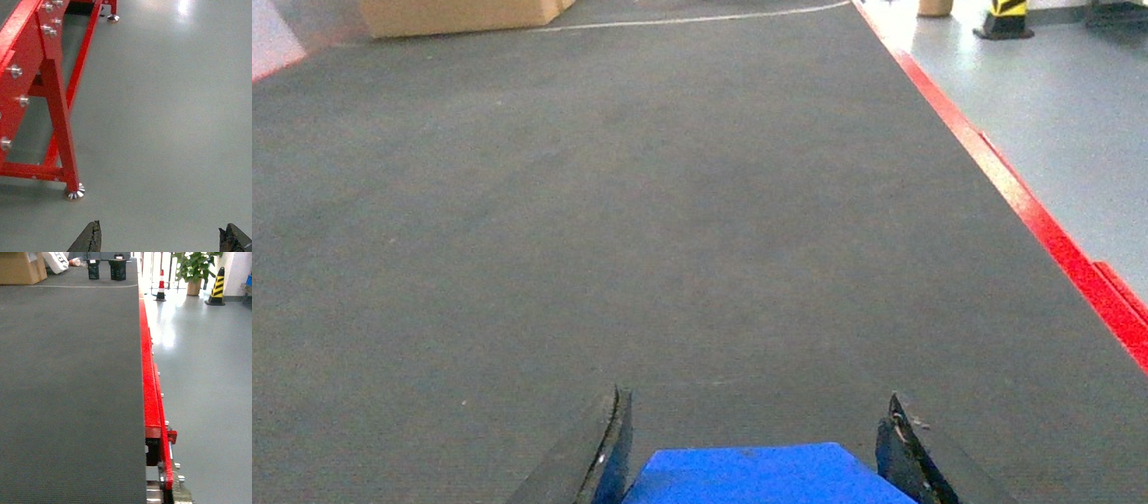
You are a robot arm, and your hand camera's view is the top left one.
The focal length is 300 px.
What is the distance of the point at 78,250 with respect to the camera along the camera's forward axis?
0.264 feet

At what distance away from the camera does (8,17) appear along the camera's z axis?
1.661 feet

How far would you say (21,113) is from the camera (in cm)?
47.4

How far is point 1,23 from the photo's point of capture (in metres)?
0.492

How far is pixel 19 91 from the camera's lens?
46.5cm

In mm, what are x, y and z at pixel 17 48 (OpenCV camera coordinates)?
(-163, -114, 464)

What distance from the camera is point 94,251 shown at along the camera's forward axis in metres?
0.082

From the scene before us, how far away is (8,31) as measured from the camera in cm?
47.7

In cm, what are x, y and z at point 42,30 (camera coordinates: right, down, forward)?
(-15.0, -17.0, 56.0)

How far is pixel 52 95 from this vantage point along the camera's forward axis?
0.751m

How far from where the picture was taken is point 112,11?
2.165 meters
